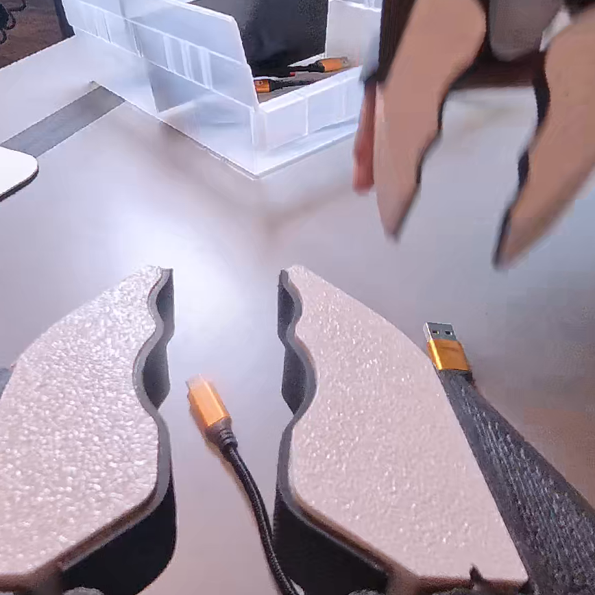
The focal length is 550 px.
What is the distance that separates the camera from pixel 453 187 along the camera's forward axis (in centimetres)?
36.2

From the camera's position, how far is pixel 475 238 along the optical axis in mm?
322

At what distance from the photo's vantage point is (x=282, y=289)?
11.9 cm

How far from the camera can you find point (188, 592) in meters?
0.173

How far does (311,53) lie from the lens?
1.724 feet

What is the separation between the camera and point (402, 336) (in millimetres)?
106

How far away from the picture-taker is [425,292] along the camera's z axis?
287 millimetres
